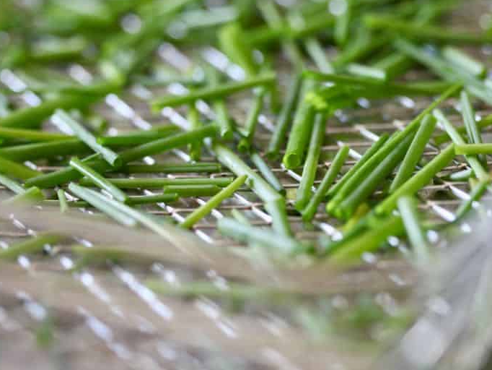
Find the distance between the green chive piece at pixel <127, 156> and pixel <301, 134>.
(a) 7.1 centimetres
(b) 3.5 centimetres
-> b
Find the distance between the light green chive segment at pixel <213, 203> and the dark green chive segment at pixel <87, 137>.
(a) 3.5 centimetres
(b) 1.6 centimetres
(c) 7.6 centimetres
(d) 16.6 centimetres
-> a
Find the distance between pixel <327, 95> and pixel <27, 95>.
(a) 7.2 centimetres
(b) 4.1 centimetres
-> a
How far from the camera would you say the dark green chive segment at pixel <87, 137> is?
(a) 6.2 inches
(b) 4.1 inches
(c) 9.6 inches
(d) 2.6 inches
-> c
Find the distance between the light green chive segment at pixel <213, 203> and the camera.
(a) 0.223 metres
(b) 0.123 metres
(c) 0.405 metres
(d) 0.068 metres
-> a
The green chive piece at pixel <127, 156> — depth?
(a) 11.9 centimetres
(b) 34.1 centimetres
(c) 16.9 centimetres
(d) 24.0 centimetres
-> d
